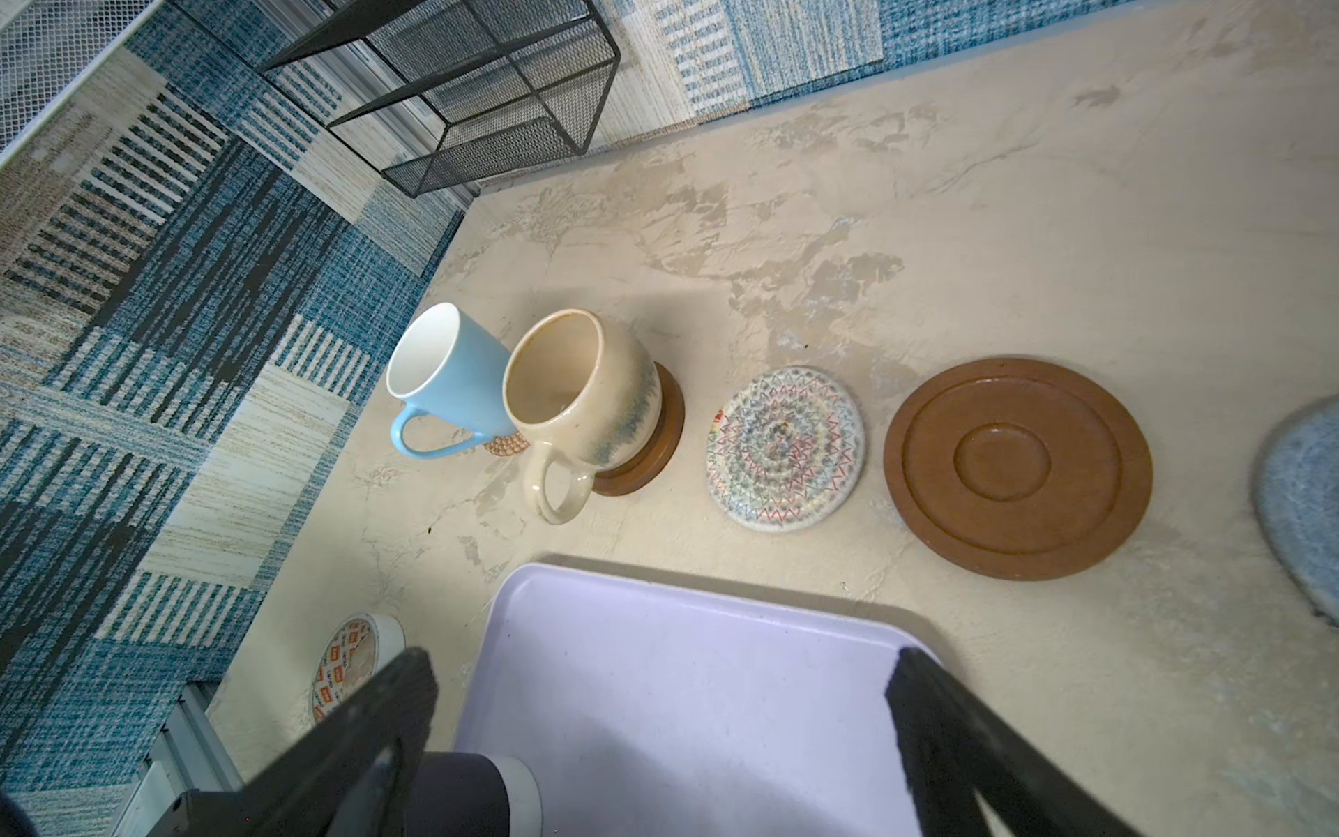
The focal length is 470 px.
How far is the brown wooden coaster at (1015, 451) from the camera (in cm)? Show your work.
Real span: about 11.0 cm
Edges: (1018, 358), (1018, 579)
Span in the image = 579 - 358 = 221 px
Depth = focal length * real span / span in the image = 470 * 11.0 / 221 = 23.4 cm
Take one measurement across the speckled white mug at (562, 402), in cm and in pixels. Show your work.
Real span: about 10.9 cm
Edges: (513, 353), (623, 463)
Span in the image = sqrt((623 - 513)^2 + (463 - 353)^2) = 156 px
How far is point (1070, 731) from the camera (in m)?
0.20
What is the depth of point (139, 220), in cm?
51.3
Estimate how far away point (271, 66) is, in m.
0.50
